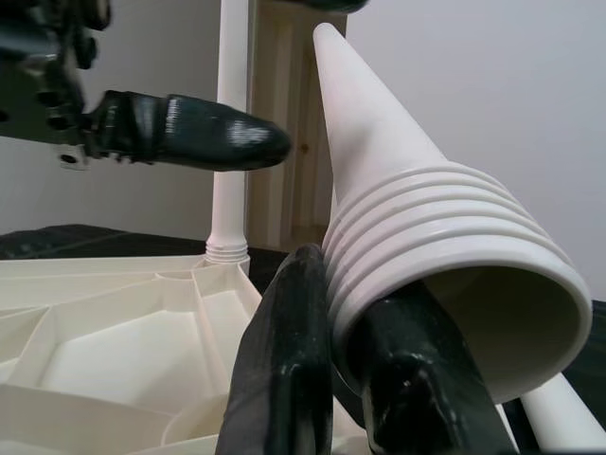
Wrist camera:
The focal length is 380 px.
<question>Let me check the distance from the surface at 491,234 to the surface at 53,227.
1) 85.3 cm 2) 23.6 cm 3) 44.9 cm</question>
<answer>1</answer>
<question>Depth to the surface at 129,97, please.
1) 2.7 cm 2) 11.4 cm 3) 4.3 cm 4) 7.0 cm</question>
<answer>2</answer>
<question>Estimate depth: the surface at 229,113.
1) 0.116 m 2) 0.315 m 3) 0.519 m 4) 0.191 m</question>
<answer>1</answer>
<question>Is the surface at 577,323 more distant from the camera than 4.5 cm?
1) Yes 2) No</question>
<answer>1</answer>
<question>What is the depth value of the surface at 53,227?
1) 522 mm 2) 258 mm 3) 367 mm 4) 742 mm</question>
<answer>4</answer>
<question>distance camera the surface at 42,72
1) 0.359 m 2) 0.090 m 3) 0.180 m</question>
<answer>2</answer>
